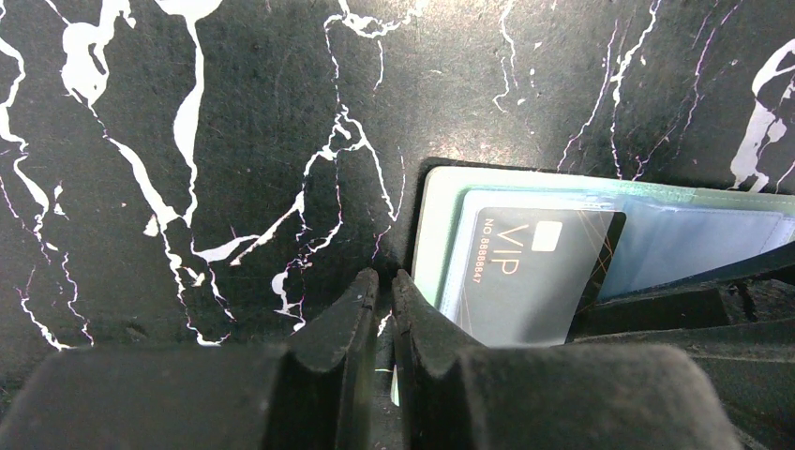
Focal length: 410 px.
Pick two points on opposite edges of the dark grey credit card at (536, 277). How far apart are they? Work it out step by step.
Actual size ≈ 5.3 cm
Edge pixels: (465, 275), (603, 279)
Size in the image = √((603 - 465)² + (279 - 275)²) = 138 px
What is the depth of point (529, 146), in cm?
13.6
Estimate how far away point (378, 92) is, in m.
0.12
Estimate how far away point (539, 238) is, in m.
0.14
